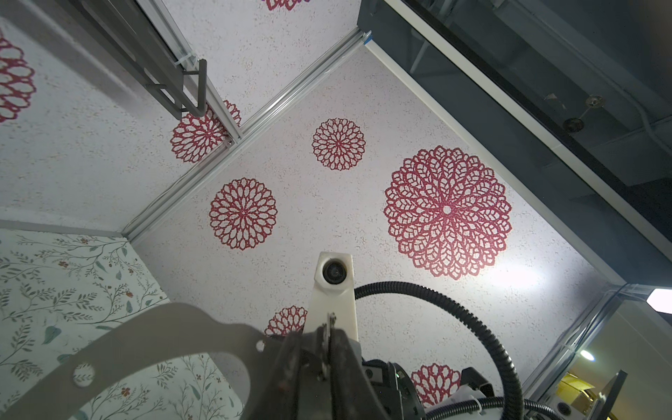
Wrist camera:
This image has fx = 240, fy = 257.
<question>Does the gap between the lens and the surface at (111, 313) exceed 0.7 metres? Reply YES or NO.</question>
<answer>NO.</answer>
<question>Does the gap between the lens and the surface at (265, 216) exceed 1 metre? Reply YES or NO.</question>
<answer>NO.</answer>
<question>Does the gap between the lens and the surface at (145, 266) exceed 1 metre? Reply YES or NO.</question>
<answer>NO.</answer>
<question>Does the gap between the lens and the surface at (65, 145) exceed 1 metre? Reply YES or NO.</question>
<answer>NO.</answer>
<question>Does the gap between the lens and the surface at (572, 72) exceed 3 metres? Reply YES or NO.</question>
<answer>NO.</answer>
